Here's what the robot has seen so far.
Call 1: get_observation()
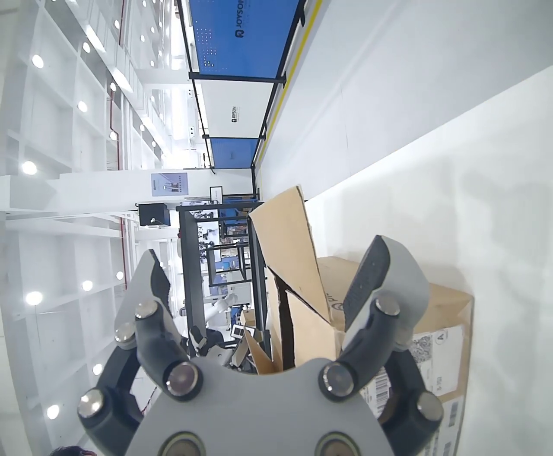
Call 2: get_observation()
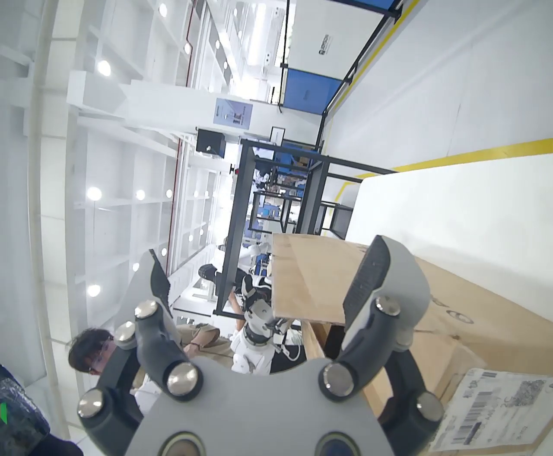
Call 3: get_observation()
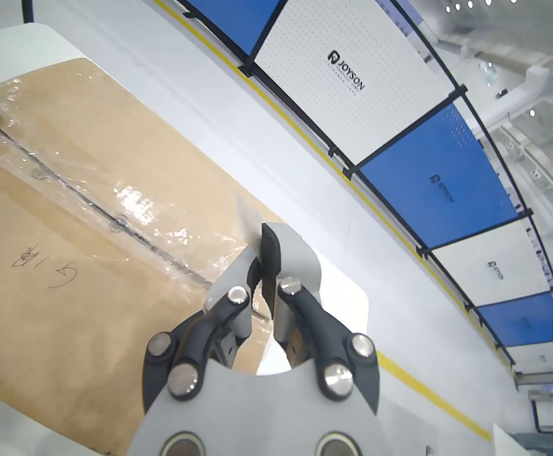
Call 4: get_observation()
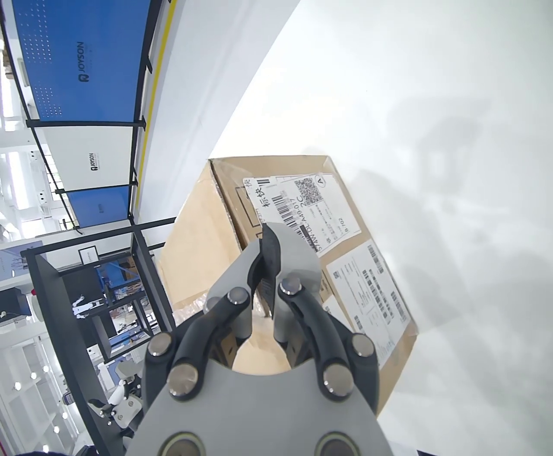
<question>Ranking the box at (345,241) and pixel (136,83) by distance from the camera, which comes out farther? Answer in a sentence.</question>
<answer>Given the box at (345,241) and pixel (136,83), the farther one from the lens is pixel (136,83).</answer>
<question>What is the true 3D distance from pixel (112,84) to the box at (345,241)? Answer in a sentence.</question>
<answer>distance from pixel (112,84) to the box at (345,241) is roughly 2595 mm</answer>
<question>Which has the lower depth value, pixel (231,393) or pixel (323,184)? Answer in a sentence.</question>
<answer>Of pixel (323,184) and pixel (231,393), the one nearer the lens is pixel (231,393).</answer>
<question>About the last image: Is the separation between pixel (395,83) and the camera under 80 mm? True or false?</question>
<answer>false</answer>
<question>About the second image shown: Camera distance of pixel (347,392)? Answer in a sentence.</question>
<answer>Along the camera's viewing axis, pixel (347,392) is 56 mm out.</answer>
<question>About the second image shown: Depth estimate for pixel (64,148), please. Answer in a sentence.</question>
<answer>Pixel (64,148) has a depth from the camera of 2690 mm.</answer>
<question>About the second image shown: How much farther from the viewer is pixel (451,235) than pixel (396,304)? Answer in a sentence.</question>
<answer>Seen from the camera, pixel (451,235) lies further off than pixel (396,304) by about 244 mm.</answer>
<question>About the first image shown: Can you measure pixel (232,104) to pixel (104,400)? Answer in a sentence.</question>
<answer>Going straight from pixel (232,104) to pixel (104,400) covers 3229 mm.</answer>
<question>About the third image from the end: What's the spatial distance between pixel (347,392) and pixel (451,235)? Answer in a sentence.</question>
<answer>The real-world distance between pixel (347,392) and pixel (451,235) is approximately 371 mm.</answer>
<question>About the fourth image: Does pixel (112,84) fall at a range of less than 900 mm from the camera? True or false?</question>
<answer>false</answer>
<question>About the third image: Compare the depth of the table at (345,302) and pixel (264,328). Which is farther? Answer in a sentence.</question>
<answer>Between the table at (345,302) and pixel (264,328), the more distant from the lens is the table at (345,302).</answer>
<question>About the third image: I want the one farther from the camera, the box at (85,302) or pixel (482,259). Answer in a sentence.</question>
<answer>Between the box at (85,302) and pixel (482,259), the one lying at greater depth is pixel (482,259).</answer>
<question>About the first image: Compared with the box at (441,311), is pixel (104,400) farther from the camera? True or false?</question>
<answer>false</answer>
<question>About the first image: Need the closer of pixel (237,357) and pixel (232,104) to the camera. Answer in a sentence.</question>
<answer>Of the two, pixel (237,357) and pixel (232,104), the one nearest the camera is pixel (237,357).</answer>
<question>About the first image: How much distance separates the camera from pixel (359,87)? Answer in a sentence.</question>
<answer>Along the camera's viewing axis, pixel (359,87) is 1185 mm out.</answer>
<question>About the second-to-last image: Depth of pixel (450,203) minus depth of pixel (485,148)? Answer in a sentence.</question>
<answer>Pixel (450,203) is farther from the camera than pixel (485,148) by 409 mm.</answer>
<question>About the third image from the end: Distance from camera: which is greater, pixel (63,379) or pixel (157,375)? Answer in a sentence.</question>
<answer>Between pixel (157,375) and pixel (63,379), the one that lies farther from the camera is pixel (63,379).</answer>
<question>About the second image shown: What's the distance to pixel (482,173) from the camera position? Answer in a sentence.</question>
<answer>The photo places pixel (482,173) at a depth of 271 mm.</answer>
